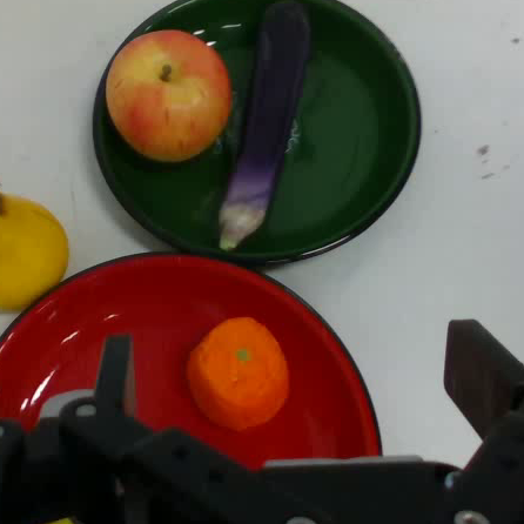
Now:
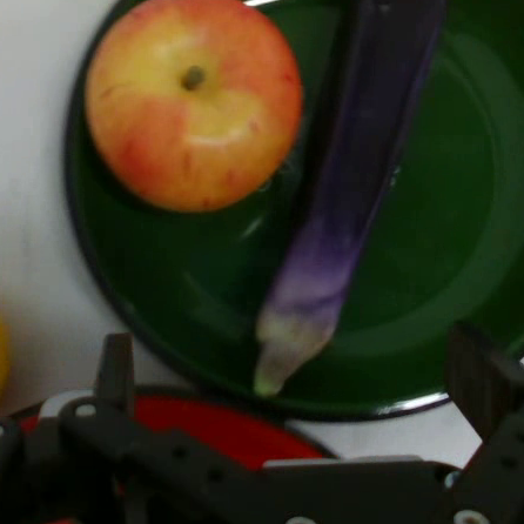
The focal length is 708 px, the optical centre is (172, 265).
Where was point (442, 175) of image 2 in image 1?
[323, 133]
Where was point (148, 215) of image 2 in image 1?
[146, 169]
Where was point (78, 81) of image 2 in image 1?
[99, 92]
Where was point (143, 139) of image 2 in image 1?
[141, 107]
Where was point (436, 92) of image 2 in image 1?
[315, 87]
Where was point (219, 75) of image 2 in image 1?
[180, 70]
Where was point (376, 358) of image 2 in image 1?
[291, 234]
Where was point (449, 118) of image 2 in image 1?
[324, 101]
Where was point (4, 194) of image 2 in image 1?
[55, 169]
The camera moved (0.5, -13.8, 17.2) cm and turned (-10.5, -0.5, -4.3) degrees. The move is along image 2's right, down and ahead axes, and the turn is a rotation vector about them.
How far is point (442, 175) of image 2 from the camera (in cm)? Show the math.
Same point in image 1: (323, 133)
Lens distortion: small
With the camera's turn undone = (323, 133) rotated by (10.5, 0.5, 4.3) degrees = (353, 5)
Parallax in y = 5 - 175 = -170 px
Pixels from centre = 5 - 265 = -260 px
Depth = (focal length · move down - pixels from centre · move ahead) / parallax = (708 · (-13.8) - (-260) · 17.2) / (-170) = (-9770.4 - (-4472)) / (-170) = -5298.4 / (-170) = 31.2 cm
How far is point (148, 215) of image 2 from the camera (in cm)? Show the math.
Same point in image 1: (146, 169)
Lens distortion: small
With the camera's turn undone = (146, 169) rotated by (10.5, 0.5, 4.3) degrees = (164, 31)
Parallax in y = 31 - 215 = -184 px
Pixels from centre = 31 - 265 = -234 px
Depth = (focal length · move down - pixels from centre · move ahead) / parallax = (708 · (-13.8) - (-234) · 17.2) / (-184) = (-9770.4 - (-4024.8)) / (-184) = -5745.6 / (-184) = 31.2 cm
